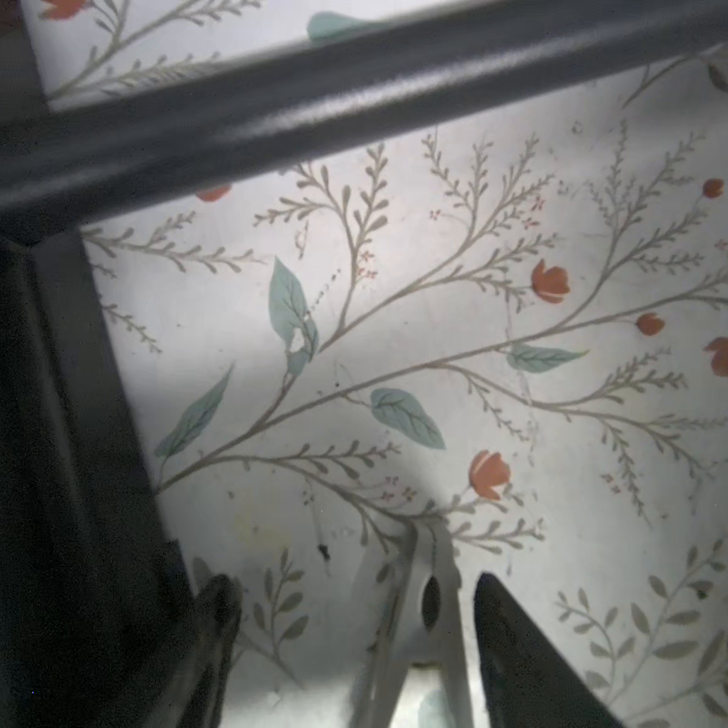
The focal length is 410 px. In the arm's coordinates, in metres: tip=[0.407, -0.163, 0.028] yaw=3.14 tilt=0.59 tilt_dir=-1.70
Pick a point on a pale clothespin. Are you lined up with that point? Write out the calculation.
Pale clothespin: pixel (431, 605)
Going straight down, the gripper lands at: (347, 575)
Error right in the picture ~ 0.019 m
Error up in the picture ~ -0.003 m
Picture right, in the arm's axes = (cos(yaw), sin(yaw)) = (cos(3.14), sin(3.14)) = (-1.000, 0.002)
Picture up, in the arm's axes = (-sin(yaw), cos(yaw)) = (-0.002, -1.000)
Move = error right * picture right + error up * picture up = 0.019 * (-1.000, 0.002) + (-0.003) * (-0.002, -1.000) = (-0.019, 0.003) m
Goal = tip + move = (0.407, -0.163) + (-0.019, 0.003) = (0.388, -0.160) m
Length of the move = sqrt((-0.019)**2 + 0.003**2) = 0.019 m
Lined up (within 0.02 m)? 0.019 < 0.02, so yes
